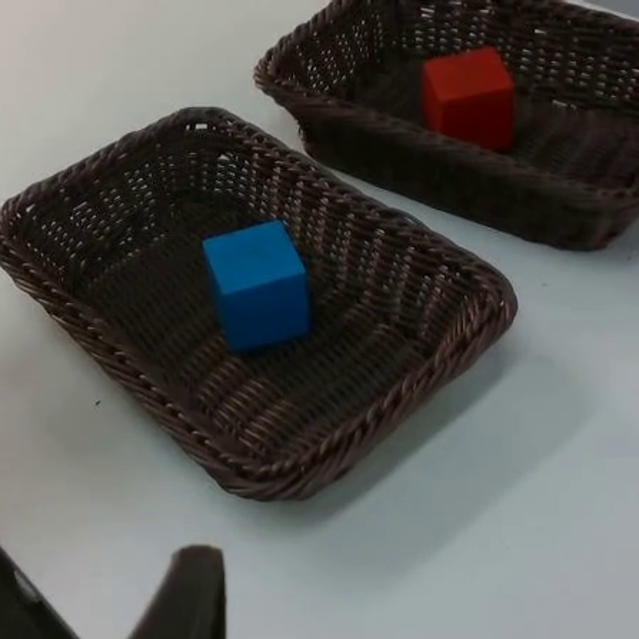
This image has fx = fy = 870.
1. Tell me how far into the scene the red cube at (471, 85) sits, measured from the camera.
57.4cm.
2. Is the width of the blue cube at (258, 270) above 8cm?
No.
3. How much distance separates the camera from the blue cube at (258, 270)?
48.9cm.
